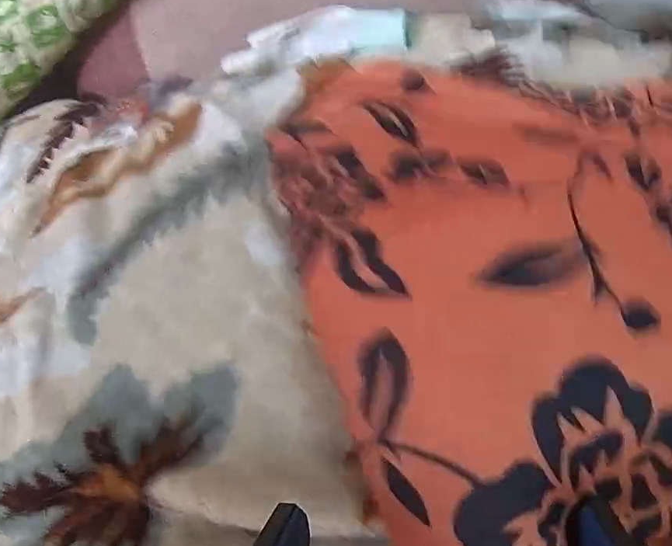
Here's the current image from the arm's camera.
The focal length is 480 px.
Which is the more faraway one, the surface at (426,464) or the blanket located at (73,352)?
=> the blanket located at (73,352)
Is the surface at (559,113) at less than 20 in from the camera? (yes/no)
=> yes
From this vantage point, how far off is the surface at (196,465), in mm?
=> approximately 160 mm
